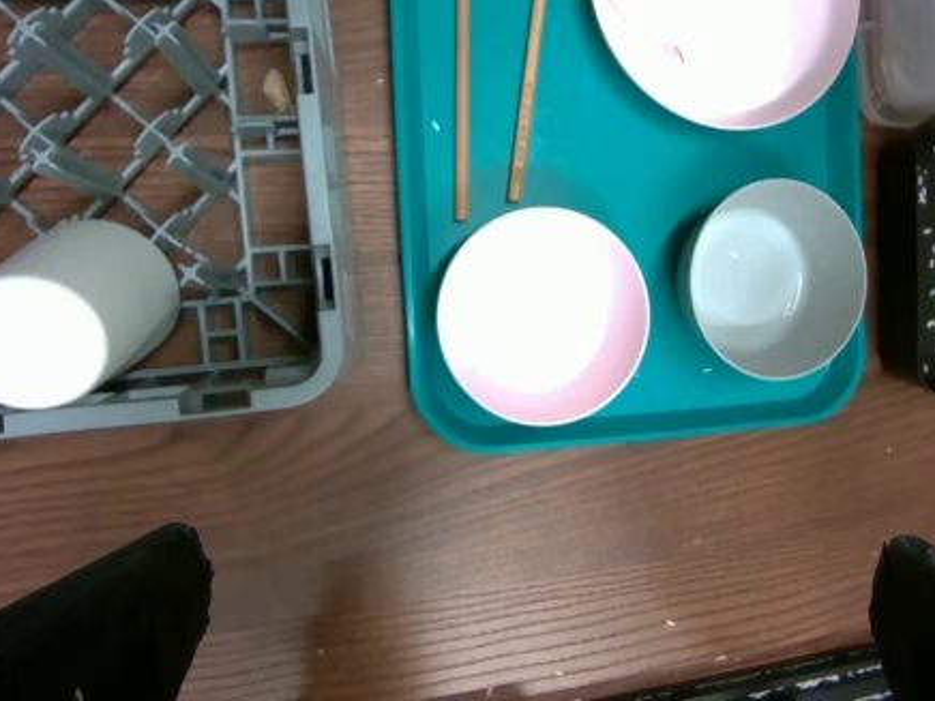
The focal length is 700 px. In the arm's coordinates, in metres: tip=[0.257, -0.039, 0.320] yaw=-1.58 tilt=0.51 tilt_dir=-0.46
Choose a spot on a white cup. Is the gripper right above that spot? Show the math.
White cup: at (71, 311)
Spot straight below the gripper: (410, 371)
Offset right in the picture ≈ -0.137 m
Offset up in the picture ≈ 0.033 m
Picture right, in the arm's axes = (cos(yaw), sin(yaw)) = (cos(-1.58), sin(-1.58)) = (-0.009, -1.000)
Picture up, in the arm's axes = (-sin(yaw), cos(yaw)) = (1.000, -0.009)
Move = offset right × picture right + offset up × picture up = -0.137 × (-0.009, -1.000) + 0.033 × (1.000, -0.009) = (0.034, 0.137) m
Goal = tip + move = (0.257, -0.039) + (0.034, 0.137) = (0.291, 0.098) m
Distance to move = √(0.034² + 0.137²) = 0.141 m
Lined up (within 0.02 m)? 0.141 ≥ 0.02, so no
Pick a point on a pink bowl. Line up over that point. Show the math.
Pink bowl: at (543, 311)
Spot straight below the gripper: (410, 371)
Offset right in the picture ≈ 0.076 m
Offset up in the picture ≈ 0.036 m
Picture right, in the arm's axes = (cos(yaw), sin(yaw)) = (cos(-1.58), sin(-1.58)) = (-0.009, -1.000)
Picture up, in the arm's axes = (-sin(yaw), cos(yaw)) = (1.000, -0.009)
Move = offset right × picture right + offset up × picture up = 0.076 × (-0.009, -1.000) + 0.036 × (1.000, -0.009) = (0.035, -0.076) m
Goal = tip + move = (0.257, -0.039) + (0.035, -0.076) = (0.292, -0.115) m
Distance to move = √(0.035² + (-0.076)²) = 0.084 m
Lined up already (within 0.02 m)? 0.084 ≥ 0.02, so no
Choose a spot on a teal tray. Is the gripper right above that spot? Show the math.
Teal tray: at (633, 166)
Spot straight below the gripper: (410, 371)
Offset right in the picture ≈ 0.137 m
Offset up in the picture ≈ 0.128 m
Picture right, in the arm's axes = (cos(yaw), sin(yaw)) = (cos(-1.58), sin(-1.58)) = (-0.009, -1.000)
Picture up, in the arm's axes = (-sin(yaw), cos(yaw)) = (1.000, -0.009)
Move = offset right × picture right + offset up × picture up = 0.137 × (-0.009, -1.000) + 0.128 × (1.000, -0.009) = (0.127, -0.138) m
Goal = tip + move = (0.257, -0.039) + (0.127, -0.138) = (0.384, -0.177) m
Distance to move = √(0.127² + (-0.138)²) = 0.188 m
Lined up (within 0.02 m)? 0.188 ≥ 0.02, so no
